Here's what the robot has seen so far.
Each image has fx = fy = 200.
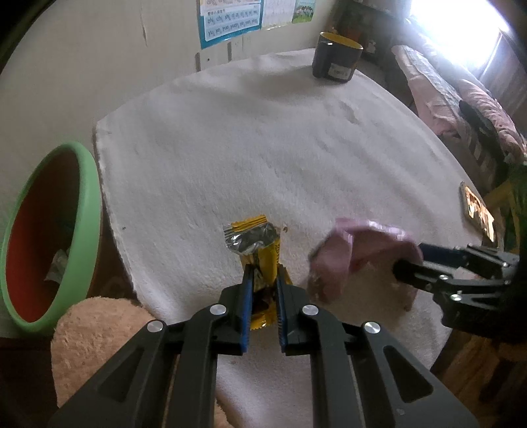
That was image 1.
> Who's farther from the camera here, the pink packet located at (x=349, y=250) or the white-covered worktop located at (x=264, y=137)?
Between the pink packet located at (x=349, y=250) and the white-covered worktop located at (x=264, y=137), the more distant from the lens is the white-covered worktop.
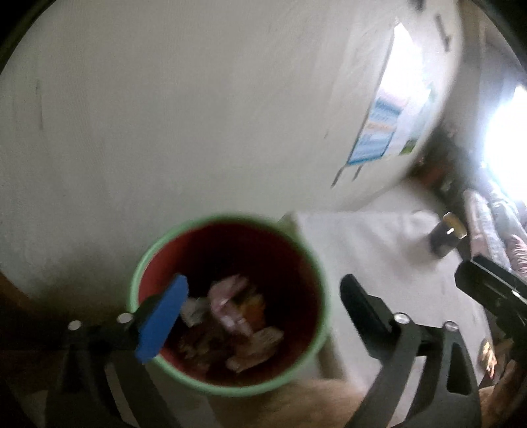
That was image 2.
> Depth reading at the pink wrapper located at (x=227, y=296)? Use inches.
In camera coordinates, the pink wrapper located at (x=227, y=296) has a depth of 11.6 in.
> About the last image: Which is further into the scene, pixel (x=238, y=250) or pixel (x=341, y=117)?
As for pixel (x=238, y=250) and pixel (x=341, y=117), the farther away is pixel (x=341, y=117).
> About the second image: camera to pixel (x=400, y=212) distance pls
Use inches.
The estimated depth of pixel (x=400, y=212) from the camera is 51.3 in.
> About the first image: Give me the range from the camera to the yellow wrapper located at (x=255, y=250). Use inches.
The yellow wrapper located at (x=255, y=250) appears at a camera distance of 4.3 in.
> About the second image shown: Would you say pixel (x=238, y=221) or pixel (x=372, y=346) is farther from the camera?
Of pixel (x=238, y=221) and pixel (x=372, y=346), the one with the larger depth is pixel (x=238, y=221).
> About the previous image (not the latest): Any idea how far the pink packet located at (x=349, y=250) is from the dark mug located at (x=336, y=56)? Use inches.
The straight-line distance between the pink packet located at (x=349, y=250) and the dark mug located at (x=336, y=56) is 13.1 in.
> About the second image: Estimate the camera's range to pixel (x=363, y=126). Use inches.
The camera is separated from pixel (x=363, y=126) by 22.6 in.
